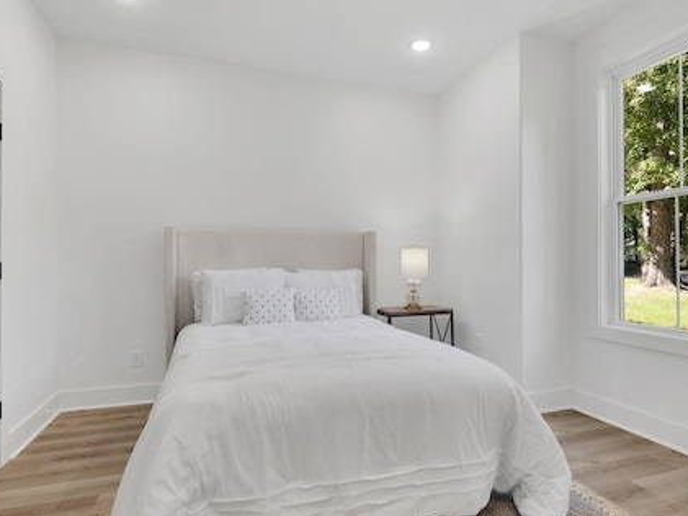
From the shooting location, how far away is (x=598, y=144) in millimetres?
3268

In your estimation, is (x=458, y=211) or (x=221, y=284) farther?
(x=458, y=211)

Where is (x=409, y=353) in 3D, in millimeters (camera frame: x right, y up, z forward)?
(307, -448, 2129)

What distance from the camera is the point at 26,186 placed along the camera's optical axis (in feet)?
9.44

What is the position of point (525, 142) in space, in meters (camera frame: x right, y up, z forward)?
(1.34, 0.85, 3.34)

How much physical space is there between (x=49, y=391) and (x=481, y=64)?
4183mm

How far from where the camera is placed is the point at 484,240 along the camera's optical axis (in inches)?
148

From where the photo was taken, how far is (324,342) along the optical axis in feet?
7.90

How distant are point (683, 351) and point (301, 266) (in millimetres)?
2707

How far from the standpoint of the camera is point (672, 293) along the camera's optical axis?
289 centimetres

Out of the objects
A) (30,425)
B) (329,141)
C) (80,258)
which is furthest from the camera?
(329,141)

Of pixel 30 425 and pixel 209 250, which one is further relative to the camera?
pixel 209 250

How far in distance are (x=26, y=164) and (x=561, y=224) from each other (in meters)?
3.72

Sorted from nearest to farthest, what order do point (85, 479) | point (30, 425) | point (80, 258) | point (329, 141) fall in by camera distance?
1. point (85, 479)
2. point (30, 425)
3. point (80, 258)
4. point (329, 141)

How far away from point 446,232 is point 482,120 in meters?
1.08

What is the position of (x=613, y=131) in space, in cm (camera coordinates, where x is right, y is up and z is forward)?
(195, 91, 327)

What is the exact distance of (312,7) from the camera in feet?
9.85

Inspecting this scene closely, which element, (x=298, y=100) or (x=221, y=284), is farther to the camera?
(x=298, y=100)

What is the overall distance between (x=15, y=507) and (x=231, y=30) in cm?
312

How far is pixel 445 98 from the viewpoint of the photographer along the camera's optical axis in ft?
14.4

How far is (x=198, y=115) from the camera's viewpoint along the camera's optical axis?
375 cm

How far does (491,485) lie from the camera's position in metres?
1.89

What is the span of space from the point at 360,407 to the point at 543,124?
8.86ft
